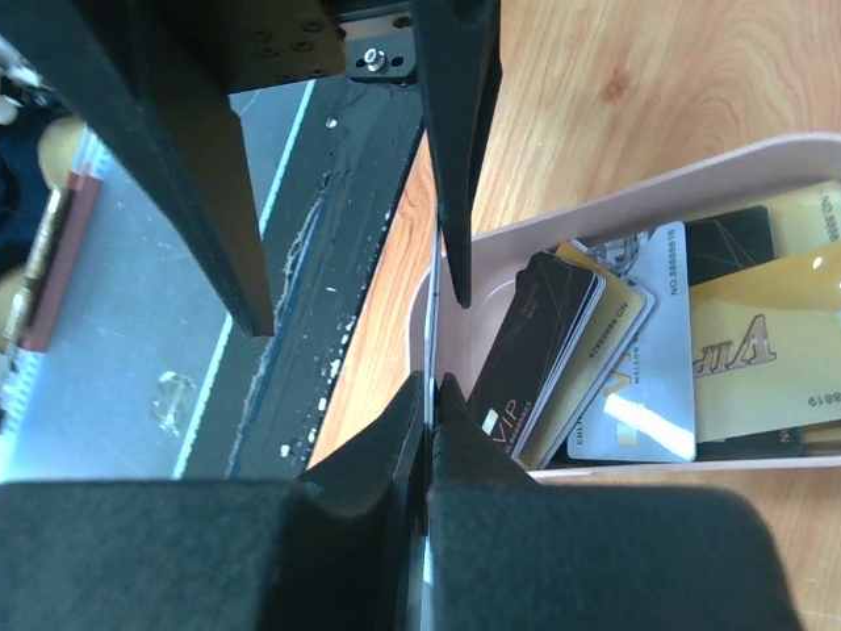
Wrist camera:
remaining stroke from the gripper tips to the card at 807,355 - 23mm
side offset from the gripper to the card at 807,355 - right by 116mm
